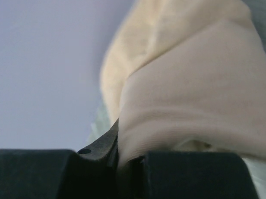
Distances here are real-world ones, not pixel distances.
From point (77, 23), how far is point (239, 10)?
18.9 centimetres

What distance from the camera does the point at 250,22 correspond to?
0.438 ft

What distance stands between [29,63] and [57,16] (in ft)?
0.241

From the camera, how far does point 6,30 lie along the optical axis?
19.4 centimetres

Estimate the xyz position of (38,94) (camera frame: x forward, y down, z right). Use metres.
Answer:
(0.265, -0.007, -0.147)

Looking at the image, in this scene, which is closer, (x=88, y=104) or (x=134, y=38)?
(x=134, y=38)

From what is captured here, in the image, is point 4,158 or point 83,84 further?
point 83,84

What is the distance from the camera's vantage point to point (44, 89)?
10.41 inches

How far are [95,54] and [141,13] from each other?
0.334 ft

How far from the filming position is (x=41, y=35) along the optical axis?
0.707 ft

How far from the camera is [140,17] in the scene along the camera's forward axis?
21.0 cm

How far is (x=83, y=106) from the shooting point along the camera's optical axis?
0.330 meters

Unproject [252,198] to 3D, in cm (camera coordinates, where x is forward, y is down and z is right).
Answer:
(2.9, 1.7, 2.1)

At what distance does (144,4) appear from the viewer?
8.06 inches

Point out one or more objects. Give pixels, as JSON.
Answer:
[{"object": "tan cloth", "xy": [191, 96]}]

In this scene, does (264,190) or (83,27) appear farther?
(83,27)

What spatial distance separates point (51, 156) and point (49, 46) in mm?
232

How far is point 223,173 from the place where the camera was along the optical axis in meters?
0.030
